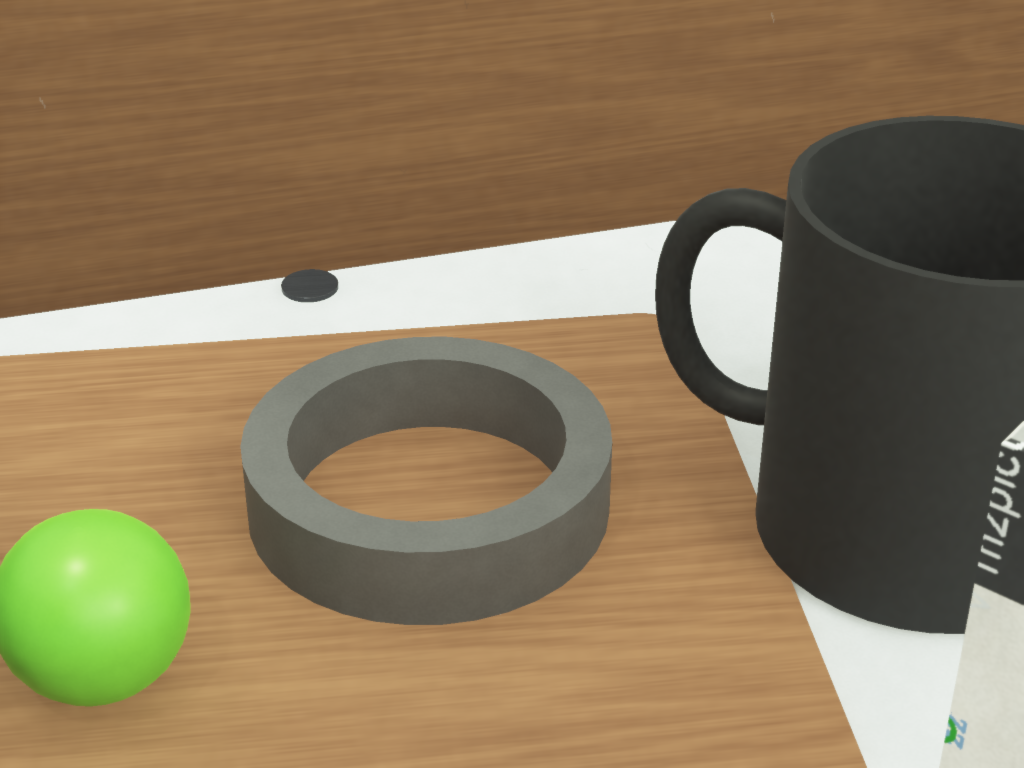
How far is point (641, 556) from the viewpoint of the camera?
1.548 ft

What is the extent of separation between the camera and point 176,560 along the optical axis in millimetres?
419

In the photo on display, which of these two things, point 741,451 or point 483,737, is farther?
point 741,451

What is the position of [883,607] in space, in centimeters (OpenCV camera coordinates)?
(9.5, 5.7, 44.6)

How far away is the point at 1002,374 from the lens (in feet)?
1.320

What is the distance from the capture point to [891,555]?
43.7 centimetres

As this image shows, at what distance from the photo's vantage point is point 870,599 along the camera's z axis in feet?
1.465

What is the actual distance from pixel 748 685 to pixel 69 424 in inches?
8.68

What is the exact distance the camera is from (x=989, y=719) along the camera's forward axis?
261mm

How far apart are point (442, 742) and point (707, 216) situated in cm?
15.2

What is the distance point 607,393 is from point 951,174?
0.126 meters

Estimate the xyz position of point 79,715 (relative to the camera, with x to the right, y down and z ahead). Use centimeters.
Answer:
(-10.4, 8.0, 42.2)

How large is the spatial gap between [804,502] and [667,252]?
7.7cm

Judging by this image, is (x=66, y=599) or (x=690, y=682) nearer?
(x=66, y=599)

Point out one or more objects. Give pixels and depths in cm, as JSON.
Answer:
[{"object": "coin", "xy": [309, 285], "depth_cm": 59.1}, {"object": "mug", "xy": [877, 358], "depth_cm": 41.0}]

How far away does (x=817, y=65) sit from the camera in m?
0.978

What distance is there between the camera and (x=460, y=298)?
0.589 m

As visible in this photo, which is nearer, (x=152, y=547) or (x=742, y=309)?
(x=152, y=547)
